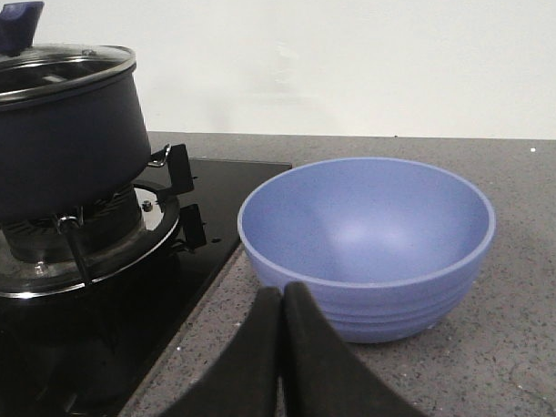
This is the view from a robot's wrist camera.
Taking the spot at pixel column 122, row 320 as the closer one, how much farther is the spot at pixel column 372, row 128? 0.256m
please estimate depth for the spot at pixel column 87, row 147 0.312m
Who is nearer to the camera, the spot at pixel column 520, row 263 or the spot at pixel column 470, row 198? The spot at pixel column 470, row 198
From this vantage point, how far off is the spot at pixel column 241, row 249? 0.375m
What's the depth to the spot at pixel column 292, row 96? 0.575m
